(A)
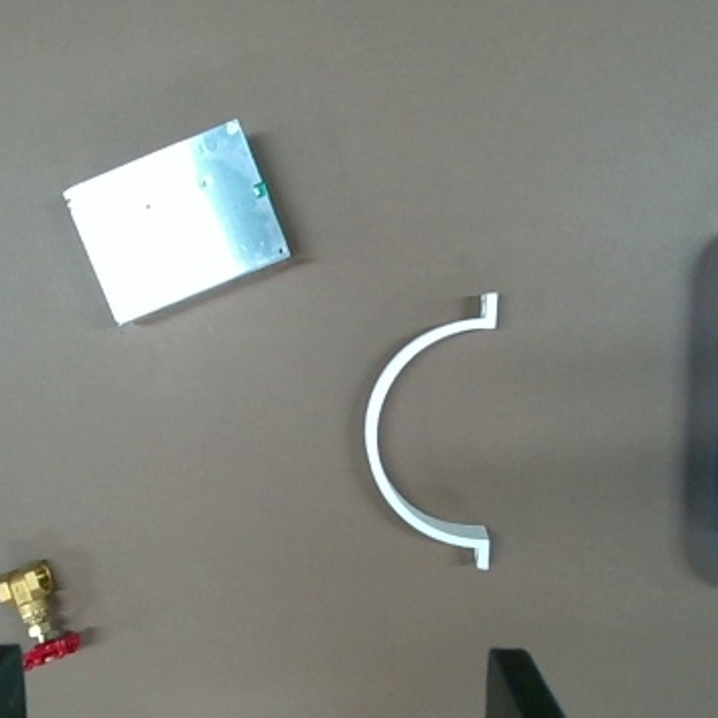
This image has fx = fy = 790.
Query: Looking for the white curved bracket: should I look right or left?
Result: Right.
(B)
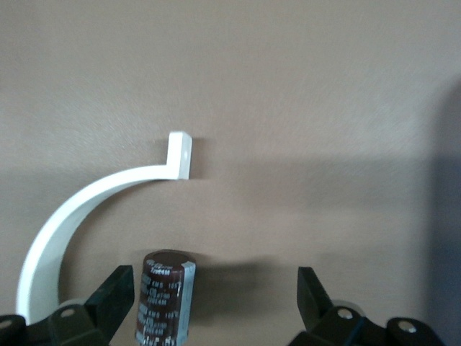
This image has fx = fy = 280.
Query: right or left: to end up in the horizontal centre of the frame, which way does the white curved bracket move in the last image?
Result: Right.
